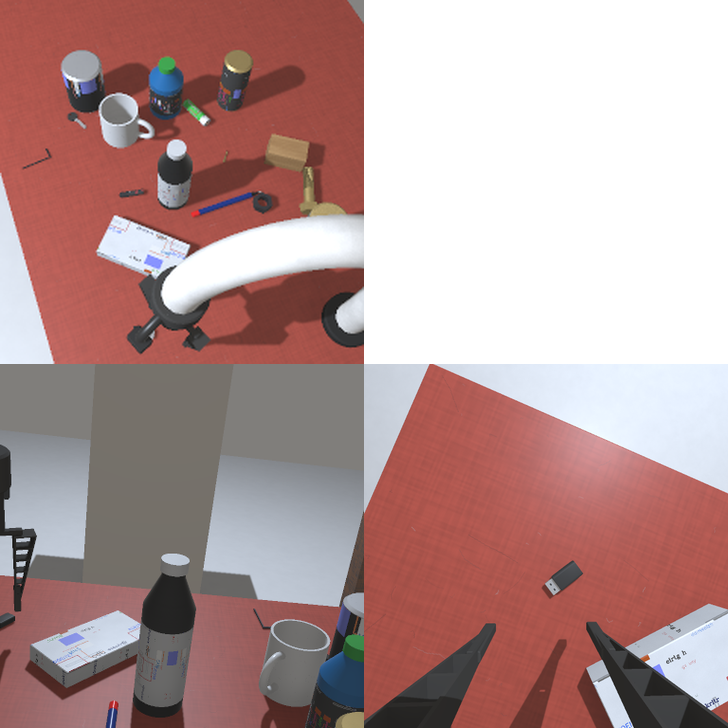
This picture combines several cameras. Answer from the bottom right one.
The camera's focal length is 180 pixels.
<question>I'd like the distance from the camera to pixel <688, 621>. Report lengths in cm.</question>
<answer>18.1</answer>
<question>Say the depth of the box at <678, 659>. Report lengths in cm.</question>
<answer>16.6</answer>
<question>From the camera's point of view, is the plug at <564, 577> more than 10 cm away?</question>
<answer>Yes.</answer>
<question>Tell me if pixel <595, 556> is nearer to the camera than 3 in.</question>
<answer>No.</answer>
